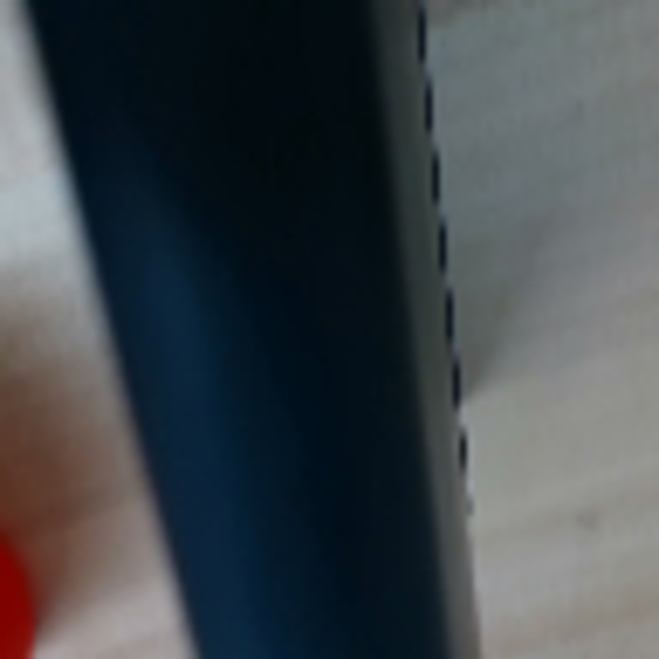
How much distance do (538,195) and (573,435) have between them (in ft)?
0.17

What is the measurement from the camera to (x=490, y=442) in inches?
8.52

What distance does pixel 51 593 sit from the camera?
23.6 cm

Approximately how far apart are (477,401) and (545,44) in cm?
6.8

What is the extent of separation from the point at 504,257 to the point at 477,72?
34 millimetres

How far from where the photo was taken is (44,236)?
7.65 inches

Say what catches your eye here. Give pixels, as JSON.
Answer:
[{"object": "book", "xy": [250, 360]}]

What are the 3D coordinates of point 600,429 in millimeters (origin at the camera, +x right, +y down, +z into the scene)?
(69, 19, 214)

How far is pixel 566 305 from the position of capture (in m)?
0.20

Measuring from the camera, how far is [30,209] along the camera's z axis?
0.19 m

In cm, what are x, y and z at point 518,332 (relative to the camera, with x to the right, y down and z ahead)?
(4.6, 0.1, 20.4)

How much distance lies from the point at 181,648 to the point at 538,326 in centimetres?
12.4

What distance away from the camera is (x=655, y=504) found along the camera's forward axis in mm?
224

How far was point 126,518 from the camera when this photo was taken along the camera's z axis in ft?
0.74

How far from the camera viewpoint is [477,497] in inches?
8.78
